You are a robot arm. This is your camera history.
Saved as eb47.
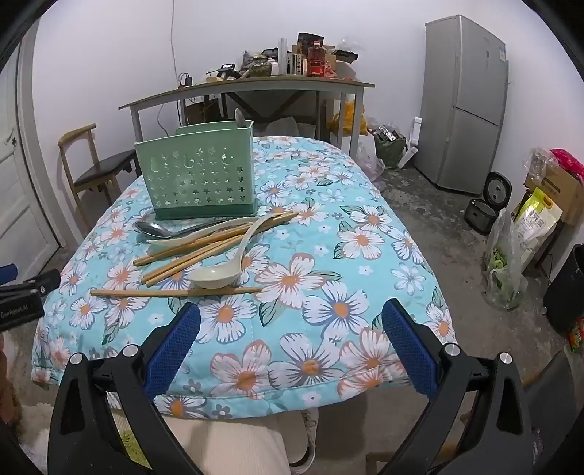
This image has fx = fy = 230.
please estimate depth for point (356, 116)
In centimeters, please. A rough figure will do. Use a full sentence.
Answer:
From where the picture was taken, point (356, 116) is about 79cm away.
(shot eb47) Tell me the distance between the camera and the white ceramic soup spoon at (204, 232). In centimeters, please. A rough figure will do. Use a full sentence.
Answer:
In camera coordinates, the white ceramic soup spoon at (204, 232) has a depth of 29cm.
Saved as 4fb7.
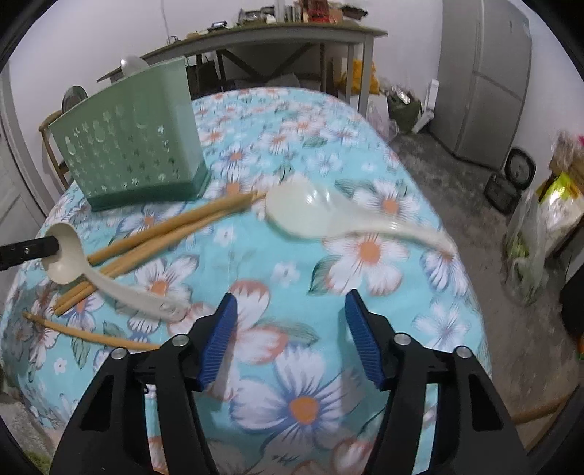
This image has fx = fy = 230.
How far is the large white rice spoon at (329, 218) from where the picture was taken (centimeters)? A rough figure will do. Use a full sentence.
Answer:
The distance between the camera and the large white rice spoon at (329, 218) comes out to 18cm.
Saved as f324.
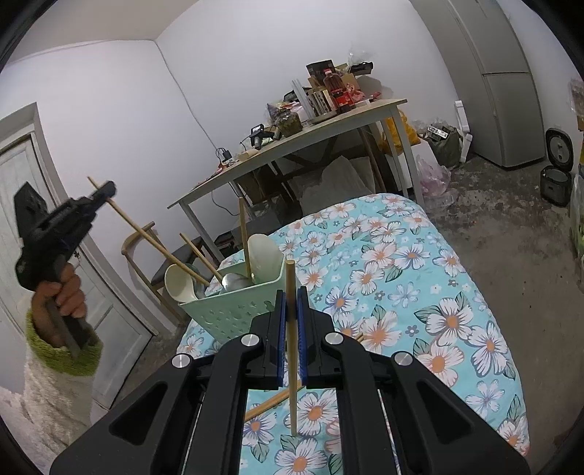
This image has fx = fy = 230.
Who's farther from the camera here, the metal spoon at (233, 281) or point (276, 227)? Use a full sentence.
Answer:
Checking the metal spoon at (233, 281) against point (276, 227), the farther from the camera turns out to be point (276, 227).
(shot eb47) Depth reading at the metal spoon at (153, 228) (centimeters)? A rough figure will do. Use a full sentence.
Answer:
The distance between the lens and the metal spoon at (153, 228) is 30cm.
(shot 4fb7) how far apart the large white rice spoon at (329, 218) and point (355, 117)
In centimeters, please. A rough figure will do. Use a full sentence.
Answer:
The distance separating the large white rice spoon at (329, 218) and point (355, 117) is roughly 28cm.
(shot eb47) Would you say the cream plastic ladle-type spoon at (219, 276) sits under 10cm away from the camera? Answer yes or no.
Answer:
No
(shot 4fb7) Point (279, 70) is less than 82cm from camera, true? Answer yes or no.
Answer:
No
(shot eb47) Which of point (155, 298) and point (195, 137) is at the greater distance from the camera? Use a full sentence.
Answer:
Comparing point (155, 298) with point (195, 137), the object at greater depth is point (195, 137).
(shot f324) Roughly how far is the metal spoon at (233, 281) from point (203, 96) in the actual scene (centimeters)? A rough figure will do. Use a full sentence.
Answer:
The distance of the metal spoon at (233, 281) from point (203, 96) is about 240cm.
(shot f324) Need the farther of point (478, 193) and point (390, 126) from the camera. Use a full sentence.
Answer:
Depth comparison of point (478, 193) and point (390, 126): the farther is point (390, 126).
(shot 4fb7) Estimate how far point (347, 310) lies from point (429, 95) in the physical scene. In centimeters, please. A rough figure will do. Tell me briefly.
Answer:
Going straight from point (429, 95) to point (347, 310) covers 207cm.
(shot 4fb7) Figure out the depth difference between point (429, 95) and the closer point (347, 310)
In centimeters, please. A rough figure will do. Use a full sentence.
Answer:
Relative to the camera, point (429, 95) is deeper than point (347, 310) by 119cm.
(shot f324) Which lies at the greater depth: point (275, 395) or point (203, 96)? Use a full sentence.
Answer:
Of point (275, 395) and point (203, 96), the one with the larger depth is point (203, 96).
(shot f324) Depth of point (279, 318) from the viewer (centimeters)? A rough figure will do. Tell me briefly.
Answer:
The distance from the camera to point (279, 318) is 9cm.
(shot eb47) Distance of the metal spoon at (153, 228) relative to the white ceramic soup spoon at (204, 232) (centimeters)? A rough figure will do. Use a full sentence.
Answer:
A string stretched from the white ceramic soup spoon at (204, 232) to the metal spoon at (153, 228) would measure 9cm.
